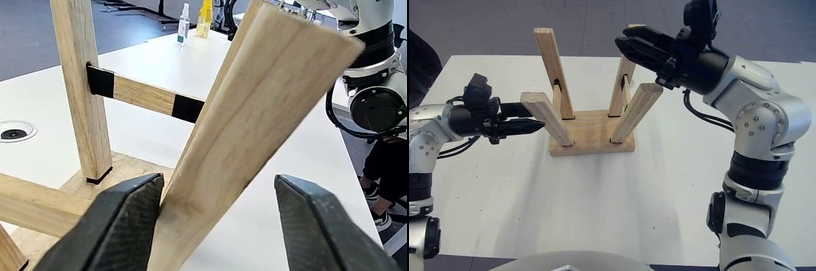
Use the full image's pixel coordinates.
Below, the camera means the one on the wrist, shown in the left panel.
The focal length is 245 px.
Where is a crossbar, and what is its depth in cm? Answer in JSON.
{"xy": [139, 96], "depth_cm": 22.1}
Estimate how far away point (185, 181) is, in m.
0.087
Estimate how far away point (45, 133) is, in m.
0.370
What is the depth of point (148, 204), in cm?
8.2
